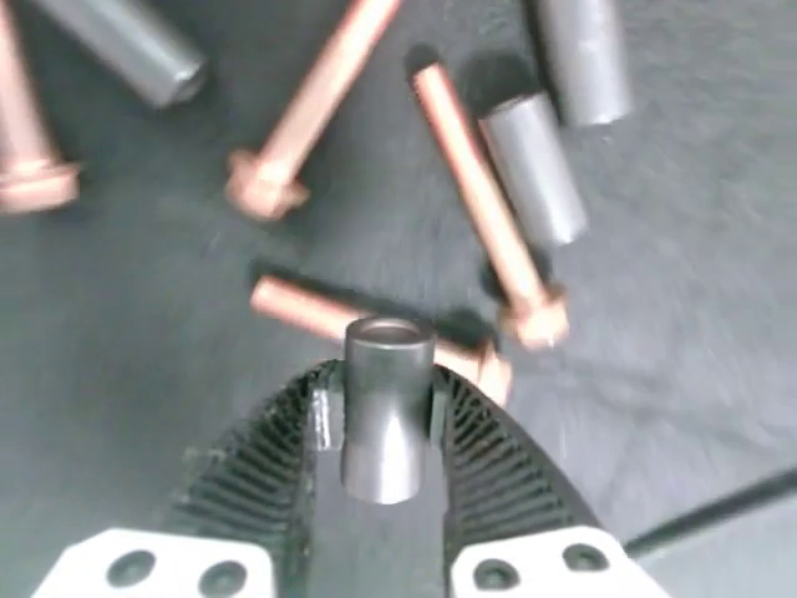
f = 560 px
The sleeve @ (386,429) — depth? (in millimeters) ~117 mm.
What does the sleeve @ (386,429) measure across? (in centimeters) ~1.8 cm.
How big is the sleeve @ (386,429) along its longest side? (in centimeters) ~4.0 cm.
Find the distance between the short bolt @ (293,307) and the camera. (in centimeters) ~16.5 cm.
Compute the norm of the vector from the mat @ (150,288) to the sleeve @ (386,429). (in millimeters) ~101 mm.
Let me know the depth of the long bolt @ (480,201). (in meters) ~0.150 m.
